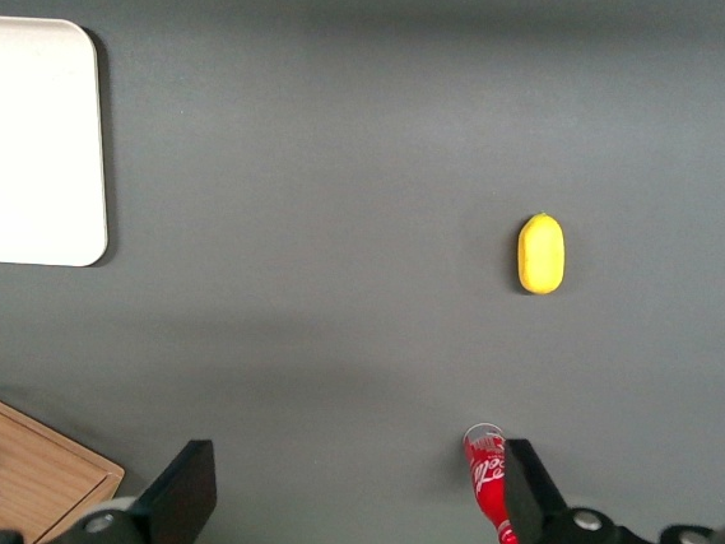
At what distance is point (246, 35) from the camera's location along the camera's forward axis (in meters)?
0.54

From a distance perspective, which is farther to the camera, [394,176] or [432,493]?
[432,493]

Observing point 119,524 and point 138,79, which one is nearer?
point 119,524

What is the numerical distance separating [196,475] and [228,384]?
19.61 inches

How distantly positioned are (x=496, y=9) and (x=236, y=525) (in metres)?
0.70

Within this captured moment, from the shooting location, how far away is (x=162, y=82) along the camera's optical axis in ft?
1.81

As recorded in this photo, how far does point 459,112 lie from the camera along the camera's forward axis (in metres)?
0.54

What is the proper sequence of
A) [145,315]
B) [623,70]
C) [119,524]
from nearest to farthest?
[119,524] < [623,70] < [145,315]

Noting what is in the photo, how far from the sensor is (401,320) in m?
0.58

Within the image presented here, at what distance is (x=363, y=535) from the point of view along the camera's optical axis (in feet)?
2.08

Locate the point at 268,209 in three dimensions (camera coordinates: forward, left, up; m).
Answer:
(0.570, 0.108, 0.072)

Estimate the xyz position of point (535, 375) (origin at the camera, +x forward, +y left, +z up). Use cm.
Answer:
(58.4, -21.0, -12.5)

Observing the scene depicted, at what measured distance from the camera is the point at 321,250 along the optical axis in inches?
22.60

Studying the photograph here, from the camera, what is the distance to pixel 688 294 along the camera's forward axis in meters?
0.56

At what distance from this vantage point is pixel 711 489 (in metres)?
0.59

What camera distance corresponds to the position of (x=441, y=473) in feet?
2.01

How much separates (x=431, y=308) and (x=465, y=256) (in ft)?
0.24

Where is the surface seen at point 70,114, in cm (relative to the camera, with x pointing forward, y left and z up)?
(56.4, 32.7, 17.7)

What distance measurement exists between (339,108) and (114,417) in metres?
0.47

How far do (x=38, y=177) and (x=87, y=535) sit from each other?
23.55 inches

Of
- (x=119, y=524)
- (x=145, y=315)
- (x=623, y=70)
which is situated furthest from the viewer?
(x=145, y=315)

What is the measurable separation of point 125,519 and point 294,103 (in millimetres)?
503

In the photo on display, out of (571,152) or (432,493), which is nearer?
(571,152)
